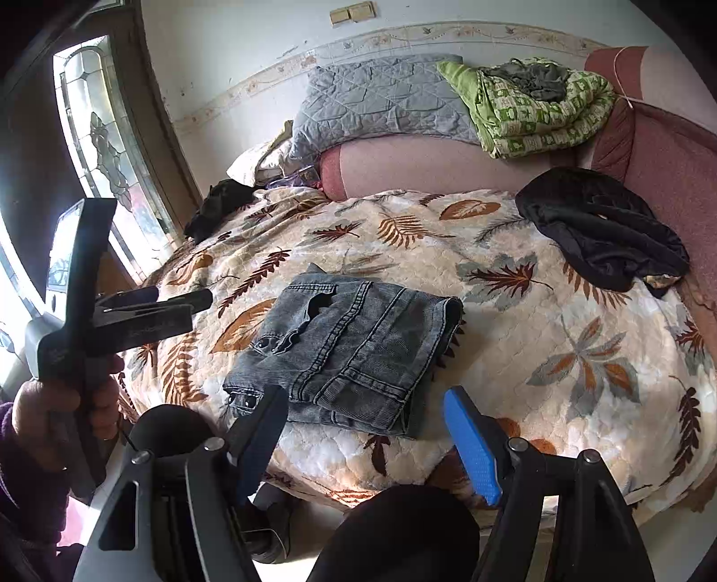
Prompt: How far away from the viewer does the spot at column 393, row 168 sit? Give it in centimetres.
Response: Maybe 71.1 cm.

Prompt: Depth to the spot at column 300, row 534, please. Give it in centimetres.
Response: It's roughly 48.6 cm from the lens.

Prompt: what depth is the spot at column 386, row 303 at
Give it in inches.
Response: Its depth is about 12.2 in.

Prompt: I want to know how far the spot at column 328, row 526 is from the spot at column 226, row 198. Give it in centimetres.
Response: ~108.6 cm

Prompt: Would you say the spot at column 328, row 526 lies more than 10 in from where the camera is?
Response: yes

